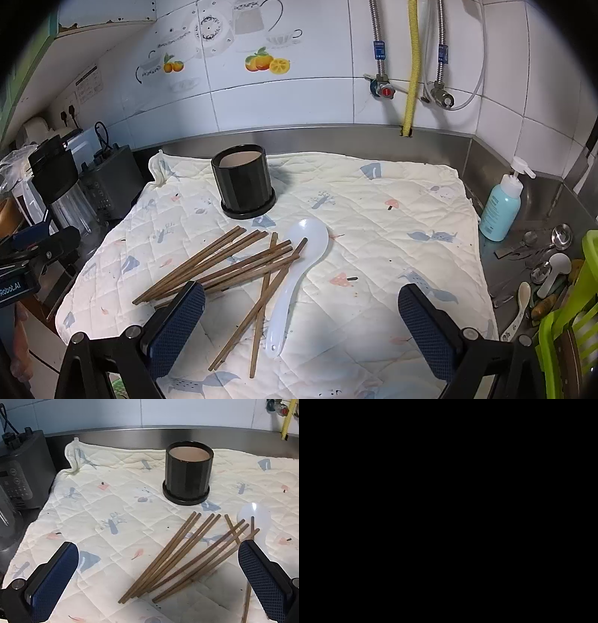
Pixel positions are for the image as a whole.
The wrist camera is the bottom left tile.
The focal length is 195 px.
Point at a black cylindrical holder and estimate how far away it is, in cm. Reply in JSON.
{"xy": [188, 472], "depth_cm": 37.9}
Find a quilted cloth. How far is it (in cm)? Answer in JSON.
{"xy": [107, 512], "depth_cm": 40.8}
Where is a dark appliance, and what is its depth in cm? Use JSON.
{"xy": [22, 469], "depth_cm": 34.8}
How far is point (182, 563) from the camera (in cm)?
31.0
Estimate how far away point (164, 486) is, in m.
0.460
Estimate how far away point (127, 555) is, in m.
0.324
